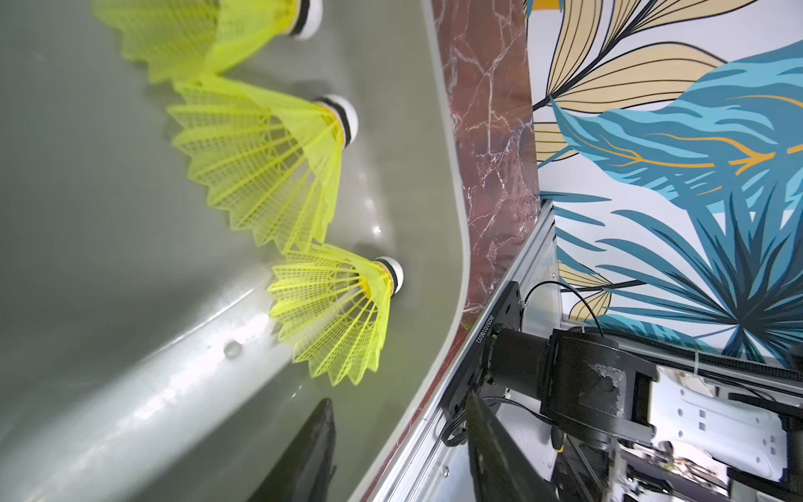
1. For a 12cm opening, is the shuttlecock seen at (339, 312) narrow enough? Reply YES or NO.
YES.
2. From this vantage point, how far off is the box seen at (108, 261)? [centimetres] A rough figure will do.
10cm or so.
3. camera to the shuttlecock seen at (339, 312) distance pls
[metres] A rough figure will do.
I'd say 0.17m.
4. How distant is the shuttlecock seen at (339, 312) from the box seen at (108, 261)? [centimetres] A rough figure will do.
Close to 10cm.
